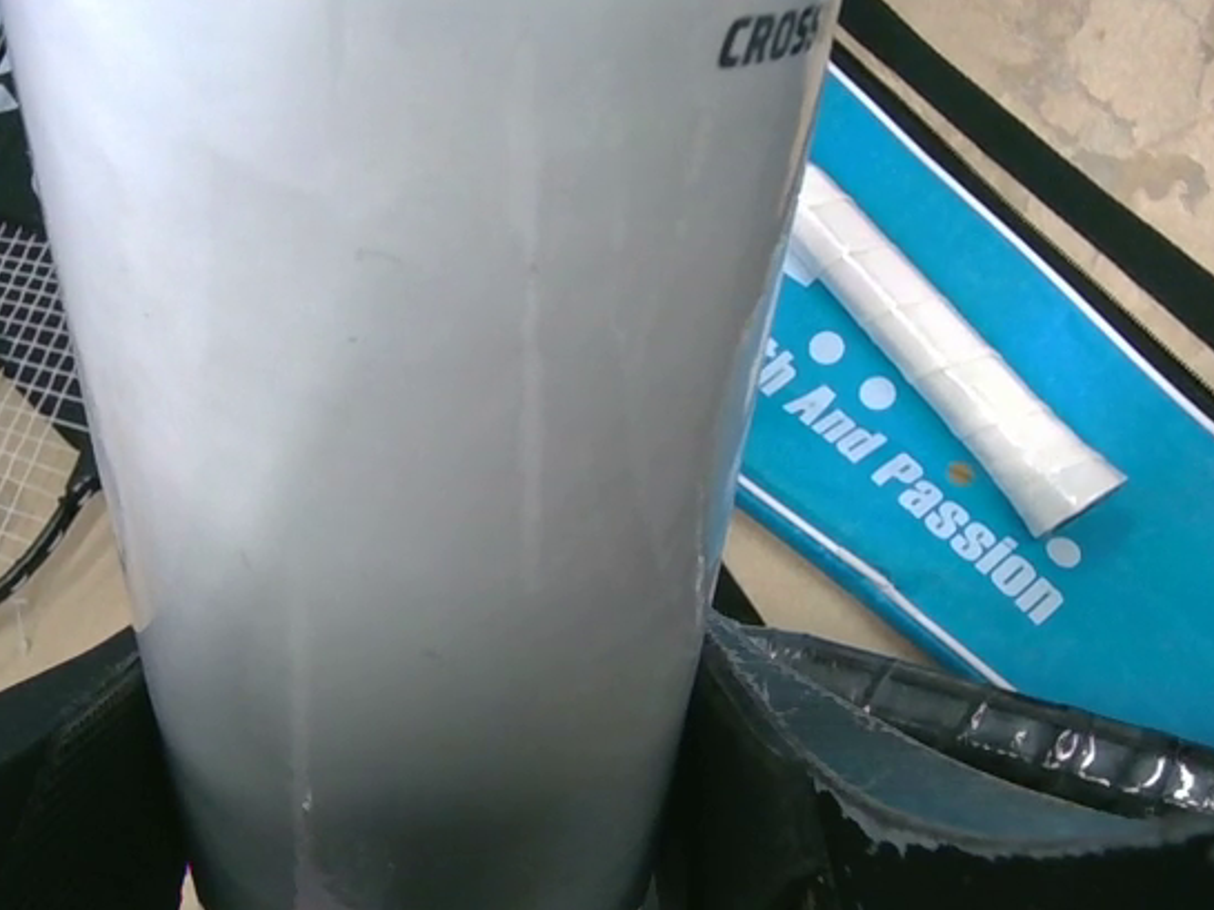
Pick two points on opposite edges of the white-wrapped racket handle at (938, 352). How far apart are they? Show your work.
True size ≈ 2.6 cm
Endpoints: (909, 381), (967, 324)
Size in the image = √((967 - 909)² + (381 - 324)²) = 81 px
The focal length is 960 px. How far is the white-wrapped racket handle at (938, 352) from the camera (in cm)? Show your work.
Depth = focal length × true size / size in the image = 960 × 2.6 / 81 = 30.8 cm
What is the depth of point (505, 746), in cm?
7.8
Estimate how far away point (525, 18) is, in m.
0.050
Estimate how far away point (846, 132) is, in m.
0.367
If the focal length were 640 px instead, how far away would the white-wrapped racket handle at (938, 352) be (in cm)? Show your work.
Depth = focal length × true size / size in the image = 640 × 2.6 / 81 = 20.5 cm
